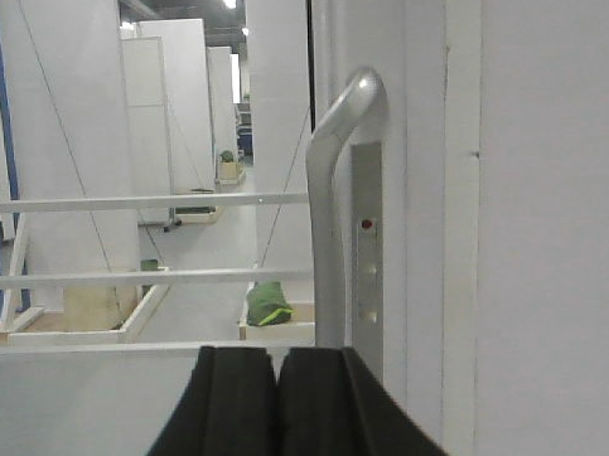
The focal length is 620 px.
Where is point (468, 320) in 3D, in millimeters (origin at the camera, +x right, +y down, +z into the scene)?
(143, 81, 554)

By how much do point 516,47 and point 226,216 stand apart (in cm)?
27.4

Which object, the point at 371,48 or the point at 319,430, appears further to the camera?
the point at 371,48

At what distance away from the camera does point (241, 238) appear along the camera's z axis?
53.8 cm

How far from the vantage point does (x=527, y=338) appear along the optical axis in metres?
0.563

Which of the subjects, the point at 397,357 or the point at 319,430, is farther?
the point at 397,357

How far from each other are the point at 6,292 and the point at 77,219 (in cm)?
9.5

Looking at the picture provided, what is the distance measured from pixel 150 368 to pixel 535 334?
1.127ft

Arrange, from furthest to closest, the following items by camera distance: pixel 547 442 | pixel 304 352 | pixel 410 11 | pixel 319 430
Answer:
pixel 547 442, pixel 410 11, pixel 304 352, pixel 319 430

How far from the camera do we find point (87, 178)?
52.1 centimetres

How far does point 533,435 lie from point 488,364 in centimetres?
8.3

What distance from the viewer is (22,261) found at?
21.13 inches

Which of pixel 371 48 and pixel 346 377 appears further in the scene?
pixel 371 48

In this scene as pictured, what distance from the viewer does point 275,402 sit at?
0.098 meters

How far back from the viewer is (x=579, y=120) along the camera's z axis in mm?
522

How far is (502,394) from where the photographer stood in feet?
1.876

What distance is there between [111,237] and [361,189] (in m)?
0.218

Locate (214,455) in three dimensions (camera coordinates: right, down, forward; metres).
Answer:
(-0.012, 0.031, 0.085)

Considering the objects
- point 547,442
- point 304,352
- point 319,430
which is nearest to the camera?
point 319,430

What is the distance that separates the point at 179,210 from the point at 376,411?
0.459 m

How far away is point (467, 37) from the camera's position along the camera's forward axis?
505 millimetres

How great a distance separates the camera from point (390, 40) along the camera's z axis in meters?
0.498

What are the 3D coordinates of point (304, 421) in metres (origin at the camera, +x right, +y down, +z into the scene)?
(0.000, 0.029, 0.095)
